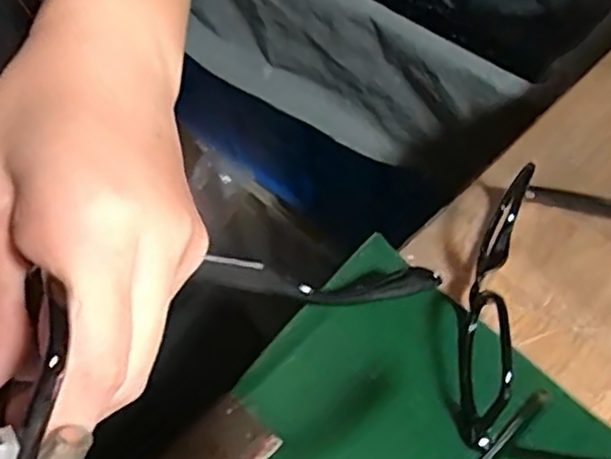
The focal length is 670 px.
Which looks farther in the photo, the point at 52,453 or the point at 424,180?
the point at 424,180

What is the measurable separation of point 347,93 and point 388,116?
49 millimetres

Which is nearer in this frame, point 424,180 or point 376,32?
point 376,32

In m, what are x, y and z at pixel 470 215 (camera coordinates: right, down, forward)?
(0.089, -0.007, 0.354)

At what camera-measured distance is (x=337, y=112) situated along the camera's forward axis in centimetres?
67.5

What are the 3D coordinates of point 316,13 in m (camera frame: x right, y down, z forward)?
(0.011, -0.193, 0.606)

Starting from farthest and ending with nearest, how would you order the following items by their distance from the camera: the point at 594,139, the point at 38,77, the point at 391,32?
the point at 391,32, the point at 594,139, the point at 38,77

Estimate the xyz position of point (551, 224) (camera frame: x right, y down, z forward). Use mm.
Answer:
(133, -3, 351)

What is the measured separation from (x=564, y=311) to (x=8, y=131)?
25.6cm

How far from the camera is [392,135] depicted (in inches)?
25.23

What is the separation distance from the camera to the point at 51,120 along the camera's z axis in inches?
6.88

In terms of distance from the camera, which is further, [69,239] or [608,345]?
[608,345]

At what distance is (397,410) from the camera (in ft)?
0.96

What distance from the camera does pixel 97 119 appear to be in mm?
177

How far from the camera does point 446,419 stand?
0.29m

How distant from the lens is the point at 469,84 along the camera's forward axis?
529 millimetres

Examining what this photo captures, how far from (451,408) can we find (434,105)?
34.1 cm

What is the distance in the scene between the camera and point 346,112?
0.67m

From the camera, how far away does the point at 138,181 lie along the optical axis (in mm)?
174

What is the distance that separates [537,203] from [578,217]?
24mm

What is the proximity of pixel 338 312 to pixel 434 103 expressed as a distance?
314 millimetres

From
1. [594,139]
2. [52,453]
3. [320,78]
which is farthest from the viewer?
[320,78]

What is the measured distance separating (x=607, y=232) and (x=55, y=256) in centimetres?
29.0
